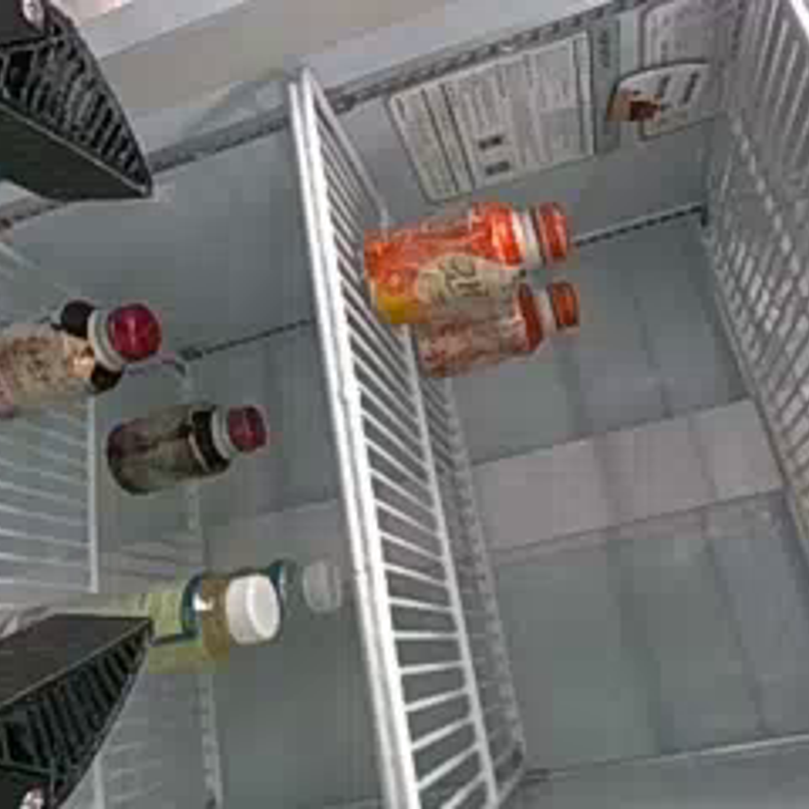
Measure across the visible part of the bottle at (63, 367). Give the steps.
Real size ≈ 5.5 cm
Endpoints: (48, 319), (74, 399)
Apparent size = √((74 - 48)² + (399 - 319)²) = 84 px
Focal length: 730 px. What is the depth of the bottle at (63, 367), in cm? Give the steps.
Depth = focal length × real size / apparent size = 730 × 5.5 / 84 = 47.8 cm
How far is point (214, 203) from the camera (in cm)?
57.4
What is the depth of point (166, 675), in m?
0.667
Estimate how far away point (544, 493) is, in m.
0.681
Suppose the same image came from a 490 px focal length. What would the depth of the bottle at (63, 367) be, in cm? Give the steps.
Depth = focal length × real size / apparent size = 490 × 5.5 / 84 = 32.1 cm
